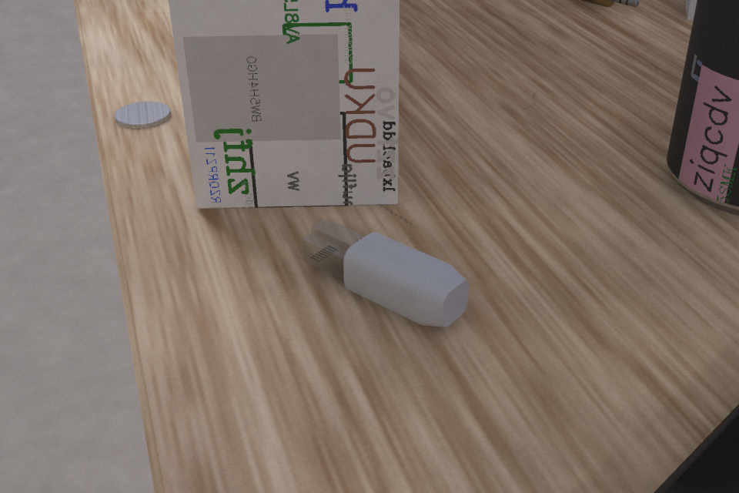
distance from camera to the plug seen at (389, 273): 21 centimetres
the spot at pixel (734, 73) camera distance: 24 centimetres
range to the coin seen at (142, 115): 31 centimetres
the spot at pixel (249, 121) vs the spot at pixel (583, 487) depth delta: 8 centimetres
